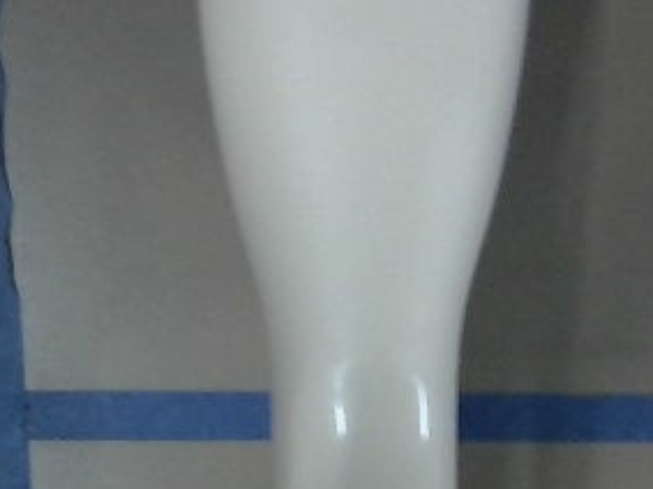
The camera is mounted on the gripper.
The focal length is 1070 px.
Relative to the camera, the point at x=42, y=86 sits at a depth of 18 centimeters.
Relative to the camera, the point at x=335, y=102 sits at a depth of 12 centimeters.
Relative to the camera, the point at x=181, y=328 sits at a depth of 19 centimeters.
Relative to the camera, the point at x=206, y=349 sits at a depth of 19 centimeters.
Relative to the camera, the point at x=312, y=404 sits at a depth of 12 centimeters.
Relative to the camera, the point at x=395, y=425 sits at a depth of 12 centimeters.
